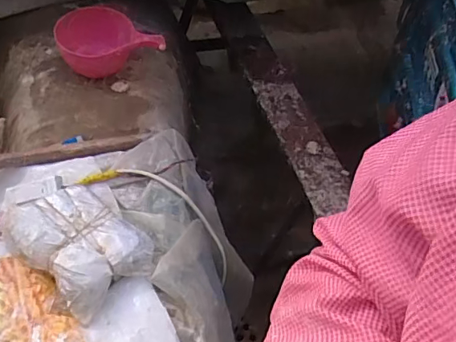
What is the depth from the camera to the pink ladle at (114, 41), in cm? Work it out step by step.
Edges: (54, 41), (166, 42)
Actual span parallel to the image plane ≈ 24.0 cm
Span in the image = sqrt((166 - 54)^2 + (42 - 41)^2) = 112 px
Focal length ≈ 480 px
Depth = focal length * actual span / span in the image = 480 * 24.0 / 112 = 102.9 cm
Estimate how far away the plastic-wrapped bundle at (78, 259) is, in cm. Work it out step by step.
Edges: (8, 190), (102, 302)
Actual span parallel to the image plane ≈ 22.7 cm
Span in the image = sqrt((102 - 8)^2 + (302 - 190)^2) = 146 px
Depth = focal length * actual span / span in the image = 480 * 22.7 / 146 = 74.6 cm
